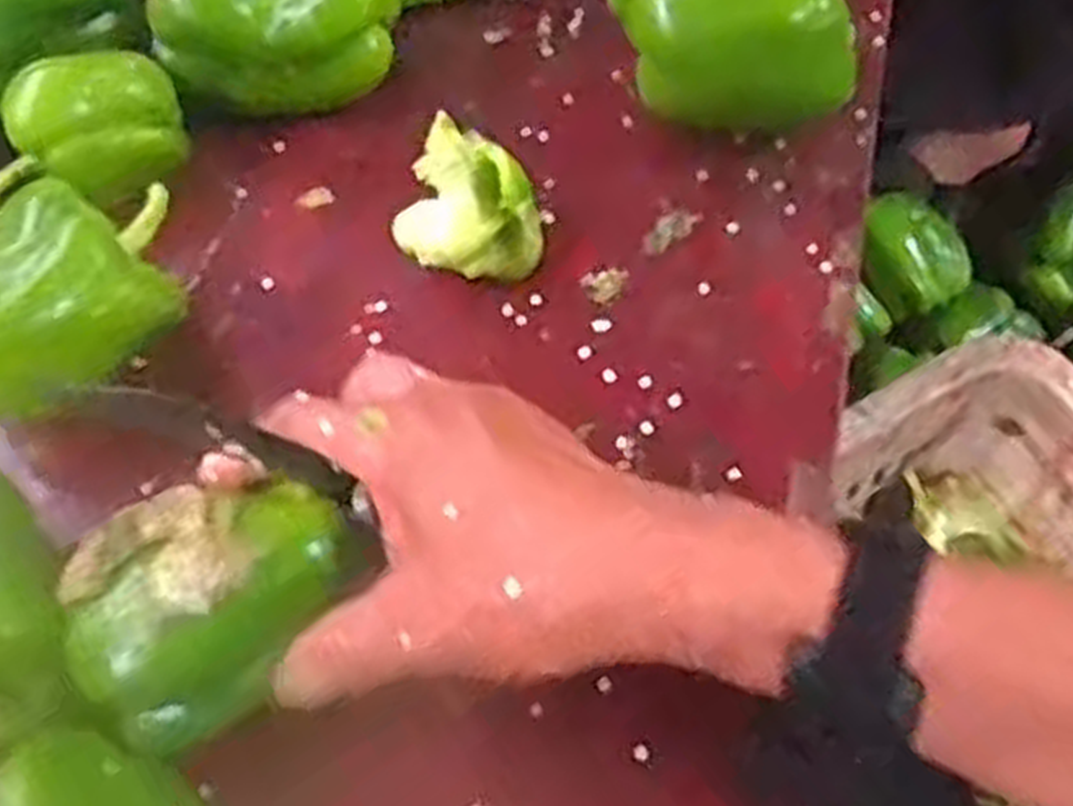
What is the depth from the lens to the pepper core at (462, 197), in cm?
52.7
